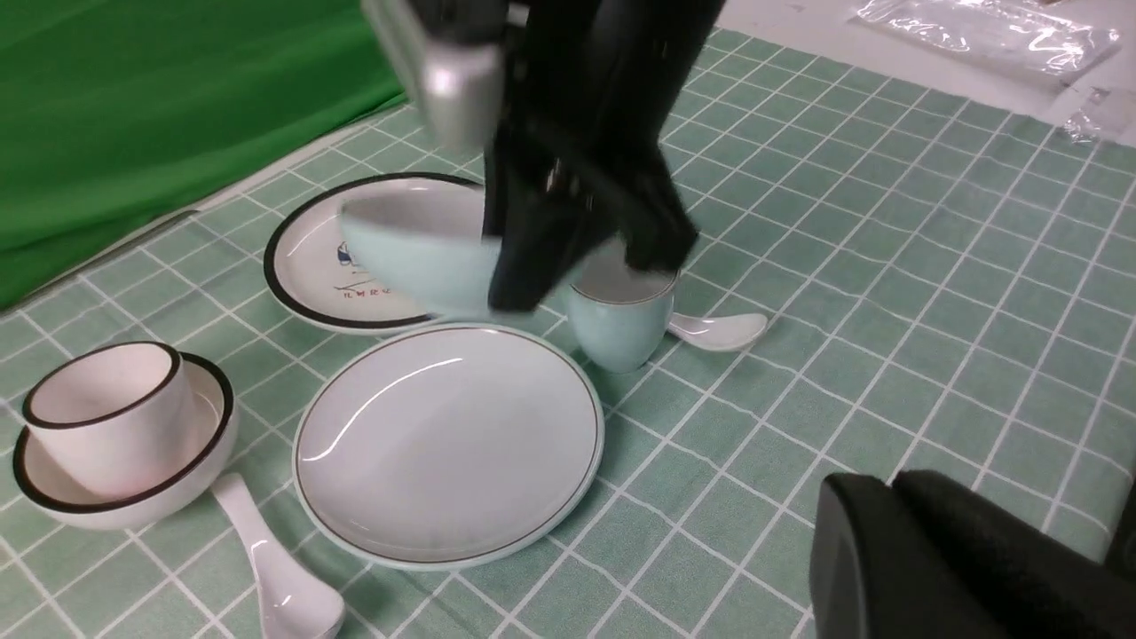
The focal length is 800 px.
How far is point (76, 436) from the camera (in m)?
0.39
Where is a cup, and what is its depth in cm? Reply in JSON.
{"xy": [144, 429], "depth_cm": 40.5}
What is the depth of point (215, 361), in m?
0.55
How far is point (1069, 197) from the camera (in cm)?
66.7
